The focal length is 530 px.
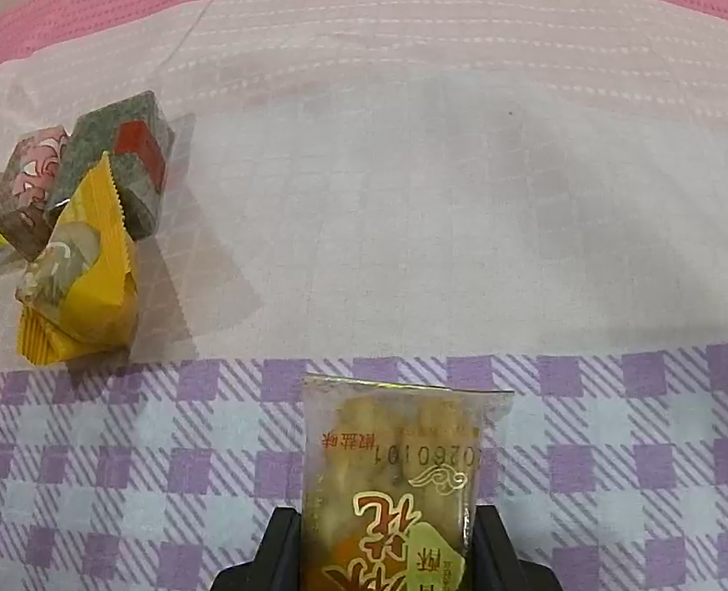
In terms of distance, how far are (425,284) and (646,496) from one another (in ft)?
0.28

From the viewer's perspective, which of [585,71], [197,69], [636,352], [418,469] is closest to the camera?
[418,469]

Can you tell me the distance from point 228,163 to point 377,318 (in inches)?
3.54

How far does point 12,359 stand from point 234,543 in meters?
0.11

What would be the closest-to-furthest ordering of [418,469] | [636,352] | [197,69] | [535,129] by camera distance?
[418,469]
[636,352]
[535,129]
[197,69]

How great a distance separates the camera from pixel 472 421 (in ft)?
0.37

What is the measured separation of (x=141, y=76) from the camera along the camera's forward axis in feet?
0.77

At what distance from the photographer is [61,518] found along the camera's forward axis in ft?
0.41

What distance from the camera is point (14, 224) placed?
0.521 feet

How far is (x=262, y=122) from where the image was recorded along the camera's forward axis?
0.20 meters

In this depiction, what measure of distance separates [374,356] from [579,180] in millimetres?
94

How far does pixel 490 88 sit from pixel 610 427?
0.459 feet

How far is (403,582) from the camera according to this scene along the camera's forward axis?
0.09 meters

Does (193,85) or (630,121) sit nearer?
(630,121)

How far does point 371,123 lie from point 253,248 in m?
0.07

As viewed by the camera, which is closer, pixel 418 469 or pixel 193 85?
pixel 418 469

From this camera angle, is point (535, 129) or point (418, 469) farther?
point (535, 129)

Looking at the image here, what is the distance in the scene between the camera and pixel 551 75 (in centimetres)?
20.0

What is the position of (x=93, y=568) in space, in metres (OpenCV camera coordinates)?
(-0.077, 0.072, 0.117)

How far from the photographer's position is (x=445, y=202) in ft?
0.55

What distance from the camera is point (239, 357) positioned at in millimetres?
146

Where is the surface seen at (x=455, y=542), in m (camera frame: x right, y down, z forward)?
(0.019, 0.050, 0.097)

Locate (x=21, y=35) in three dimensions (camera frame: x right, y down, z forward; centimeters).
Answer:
(-27.2, -22.4, 31.9)
